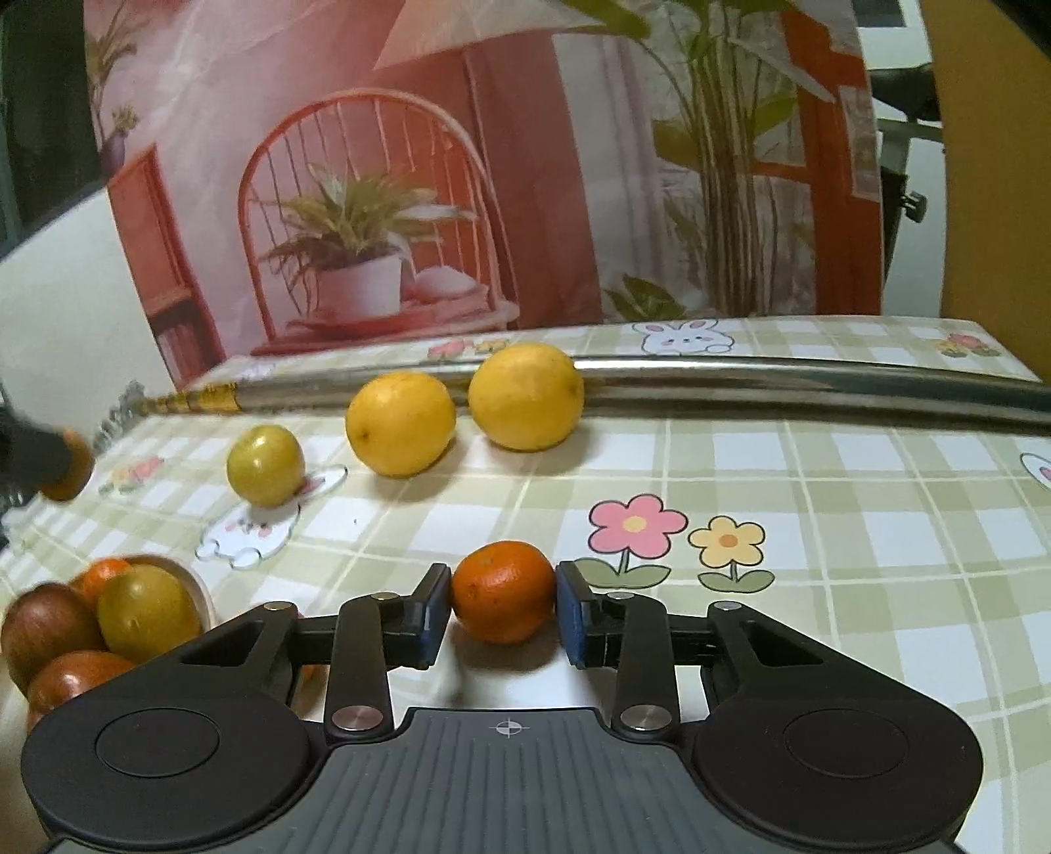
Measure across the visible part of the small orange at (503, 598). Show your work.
Actual size ≈ 3.4 cm
Edge pixels: (503, 540), (503, 645)
Size in pixels = 645 - 540 = 105 px
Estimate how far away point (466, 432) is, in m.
0.294
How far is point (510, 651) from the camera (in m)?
0.162
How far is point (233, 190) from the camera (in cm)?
59.8
